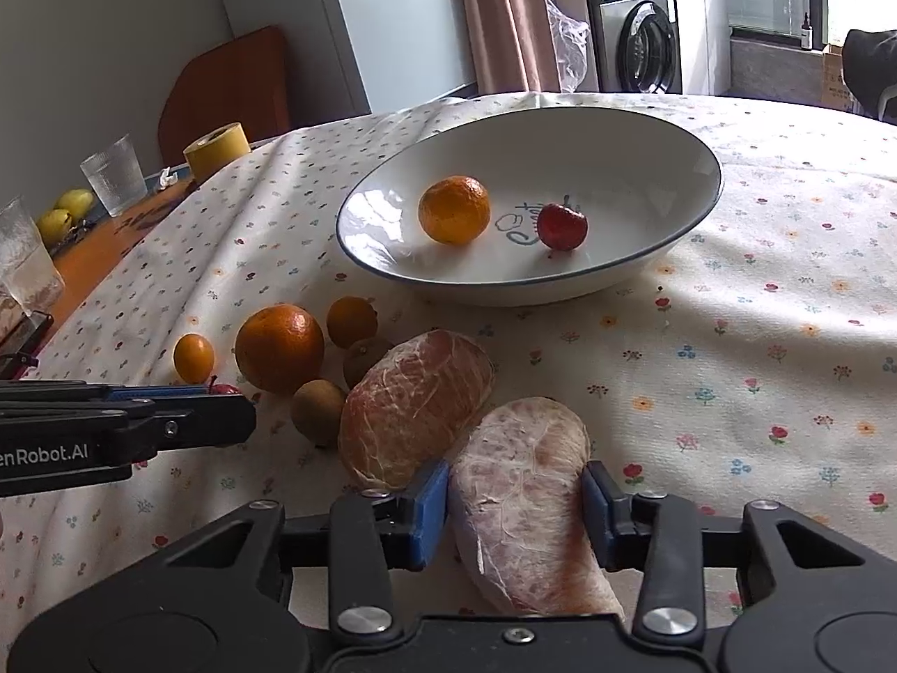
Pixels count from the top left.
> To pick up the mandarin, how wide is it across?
approximately 1.5 in
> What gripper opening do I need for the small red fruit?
approximately 1.0 in
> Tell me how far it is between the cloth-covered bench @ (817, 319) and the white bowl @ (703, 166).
approximately 4.2 in
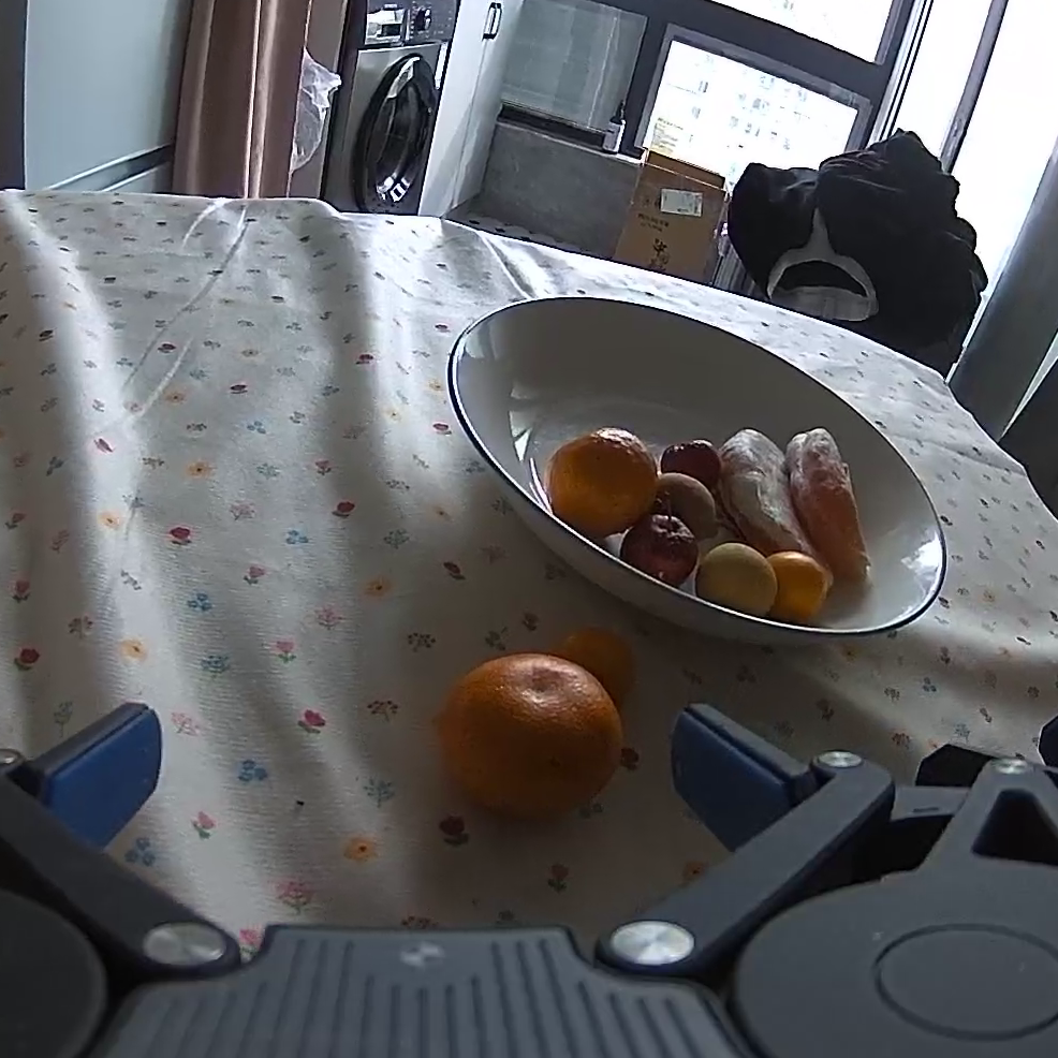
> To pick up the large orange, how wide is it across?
approximately 1.7 in
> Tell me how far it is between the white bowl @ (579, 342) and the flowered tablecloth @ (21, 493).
approximately 9.3 in
